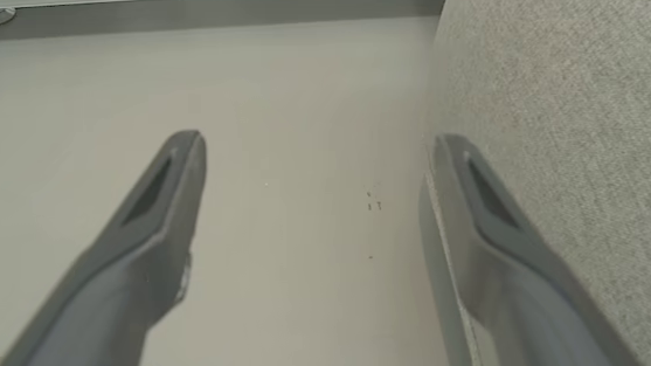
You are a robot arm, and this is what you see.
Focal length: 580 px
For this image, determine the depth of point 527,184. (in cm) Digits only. 22.8
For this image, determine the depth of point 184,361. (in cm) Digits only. 43.9
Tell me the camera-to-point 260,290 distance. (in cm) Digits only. 47.1
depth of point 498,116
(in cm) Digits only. 25.4
